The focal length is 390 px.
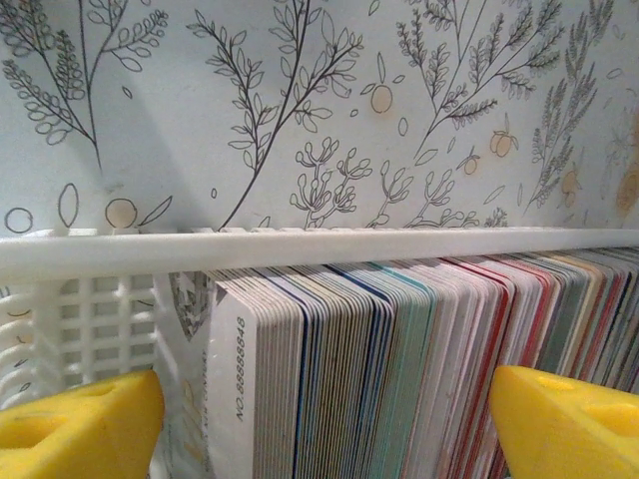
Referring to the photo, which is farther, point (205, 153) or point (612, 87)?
point (612, 87)

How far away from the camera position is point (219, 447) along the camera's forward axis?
3.58 inches

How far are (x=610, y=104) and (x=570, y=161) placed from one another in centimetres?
3.6

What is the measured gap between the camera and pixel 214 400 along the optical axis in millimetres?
90

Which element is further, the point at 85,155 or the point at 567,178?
the point at 567,178

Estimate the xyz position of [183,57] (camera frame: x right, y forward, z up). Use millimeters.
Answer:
(-36, 100, 47)

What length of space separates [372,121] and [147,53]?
72mm

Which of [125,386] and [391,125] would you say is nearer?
[125,386]

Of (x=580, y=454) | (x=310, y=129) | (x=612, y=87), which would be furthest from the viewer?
(x=612, y=87)

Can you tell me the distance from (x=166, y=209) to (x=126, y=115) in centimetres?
2.7

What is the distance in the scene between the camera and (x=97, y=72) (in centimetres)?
9.3

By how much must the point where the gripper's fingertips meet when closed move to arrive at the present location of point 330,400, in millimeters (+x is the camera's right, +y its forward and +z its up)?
(1, -9, 1)

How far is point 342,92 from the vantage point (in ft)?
0.410

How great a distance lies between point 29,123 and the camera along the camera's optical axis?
0.090m

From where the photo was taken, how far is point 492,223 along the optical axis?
18.2 centimetres

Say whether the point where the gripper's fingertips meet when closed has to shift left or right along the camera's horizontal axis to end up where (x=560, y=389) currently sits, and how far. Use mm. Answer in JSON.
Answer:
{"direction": "right", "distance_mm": 46}

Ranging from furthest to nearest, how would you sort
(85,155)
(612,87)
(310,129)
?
(612,87) → (310,129) → (85,155)

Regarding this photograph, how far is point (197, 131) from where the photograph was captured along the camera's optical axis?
0.108 m

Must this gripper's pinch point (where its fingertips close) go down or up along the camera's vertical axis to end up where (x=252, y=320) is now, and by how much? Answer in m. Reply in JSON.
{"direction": "up", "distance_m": 0.021}

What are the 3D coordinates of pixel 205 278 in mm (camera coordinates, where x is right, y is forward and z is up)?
(-25, 82, -8)

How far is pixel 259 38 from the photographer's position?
108mm

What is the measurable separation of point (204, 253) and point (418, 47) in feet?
0.345

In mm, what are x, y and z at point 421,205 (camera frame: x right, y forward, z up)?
(40, 157, 14)

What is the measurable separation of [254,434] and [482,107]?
144mm

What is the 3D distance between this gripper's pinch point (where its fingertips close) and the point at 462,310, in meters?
0.039

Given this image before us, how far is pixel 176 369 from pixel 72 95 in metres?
0.081

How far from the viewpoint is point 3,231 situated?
3.70 inches
